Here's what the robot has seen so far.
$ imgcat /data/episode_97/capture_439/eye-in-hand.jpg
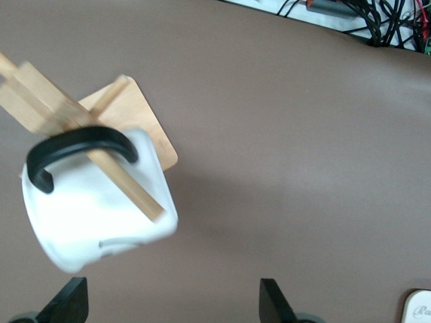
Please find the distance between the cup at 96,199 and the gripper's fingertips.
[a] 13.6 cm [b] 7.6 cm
b

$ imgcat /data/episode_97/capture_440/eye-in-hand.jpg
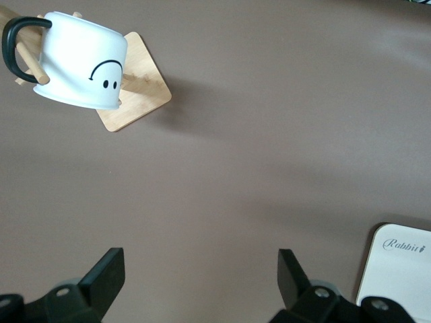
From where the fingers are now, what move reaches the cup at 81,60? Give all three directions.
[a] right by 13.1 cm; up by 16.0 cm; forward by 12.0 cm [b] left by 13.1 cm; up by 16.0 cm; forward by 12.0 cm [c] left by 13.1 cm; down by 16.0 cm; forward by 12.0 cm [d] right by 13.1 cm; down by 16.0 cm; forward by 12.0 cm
b

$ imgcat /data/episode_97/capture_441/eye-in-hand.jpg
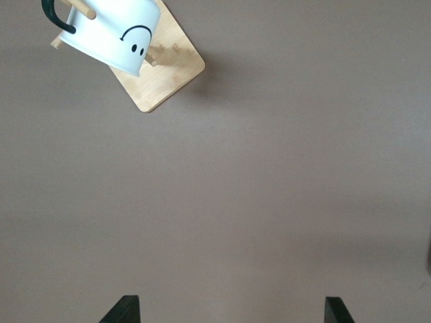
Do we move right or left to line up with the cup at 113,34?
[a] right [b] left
b

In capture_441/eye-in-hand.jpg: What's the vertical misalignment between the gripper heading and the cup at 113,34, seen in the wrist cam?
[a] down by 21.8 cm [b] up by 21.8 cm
b

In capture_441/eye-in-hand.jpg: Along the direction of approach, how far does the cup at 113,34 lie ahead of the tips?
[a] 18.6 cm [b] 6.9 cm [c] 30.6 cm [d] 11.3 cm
a

